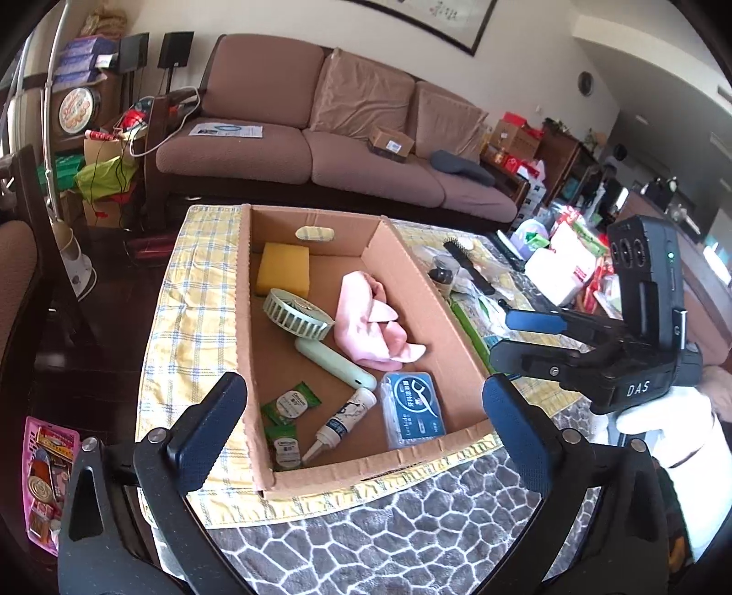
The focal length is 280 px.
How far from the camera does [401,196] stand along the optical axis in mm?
1153

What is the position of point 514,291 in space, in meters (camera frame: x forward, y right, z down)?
(0.632, 0.374, -0.008)

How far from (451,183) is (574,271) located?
0.809 metres

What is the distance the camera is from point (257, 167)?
2.931ft

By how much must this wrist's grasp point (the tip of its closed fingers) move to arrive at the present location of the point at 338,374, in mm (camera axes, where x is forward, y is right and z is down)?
(177, -29, 54)

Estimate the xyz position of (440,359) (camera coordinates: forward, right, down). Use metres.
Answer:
(0.321, 0.090, 0.076)

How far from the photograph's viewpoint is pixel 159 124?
0.676 m

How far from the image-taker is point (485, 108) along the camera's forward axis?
1766mm

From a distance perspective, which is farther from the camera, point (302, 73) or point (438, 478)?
point (302, 73)

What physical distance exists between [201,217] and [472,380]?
52.0cm

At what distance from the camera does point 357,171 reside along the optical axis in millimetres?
1039

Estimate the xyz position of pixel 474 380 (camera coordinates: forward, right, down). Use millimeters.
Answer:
(269, 115, 89)

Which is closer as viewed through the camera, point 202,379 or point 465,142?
point 202,379

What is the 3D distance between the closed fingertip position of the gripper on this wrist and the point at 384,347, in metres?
0.177

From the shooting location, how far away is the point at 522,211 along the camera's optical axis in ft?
6.491

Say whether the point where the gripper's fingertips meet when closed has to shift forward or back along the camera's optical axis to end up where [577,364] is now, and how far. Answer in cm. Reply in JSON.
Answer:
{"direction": "back", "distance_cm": 2.3}

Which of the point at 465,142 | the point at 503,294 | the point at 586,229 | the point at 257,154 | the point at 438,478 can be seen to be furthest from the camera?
the point at 465,142

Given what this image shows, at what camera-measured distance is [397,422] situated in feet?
0.870

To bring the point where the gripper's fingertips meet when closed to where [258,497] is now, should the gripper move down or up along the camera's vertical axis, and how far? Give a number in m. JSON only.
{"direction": "down", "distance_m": 0.148}

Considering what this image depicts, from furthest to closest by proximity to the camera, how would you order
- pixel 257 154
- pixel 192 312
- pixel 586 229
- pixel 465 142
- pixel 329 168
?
pixel 465 142, pixel 329 168, pixel 257 154, pixel 586 229, pixel 192 312

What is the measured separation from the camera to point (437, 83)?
1525 millimetres

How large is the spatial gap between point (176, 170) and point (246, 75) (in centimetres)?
73.0

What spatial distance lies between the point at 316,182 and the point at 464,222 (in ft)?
2.651

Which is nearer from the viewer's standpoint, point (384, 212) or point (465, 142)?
point (384, 212)

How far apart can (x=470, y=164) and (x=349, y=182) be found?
31.63 inches

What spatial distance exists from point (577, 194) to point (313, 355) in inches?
126.91

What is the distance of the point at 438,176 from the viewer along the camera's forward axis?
130.7cm
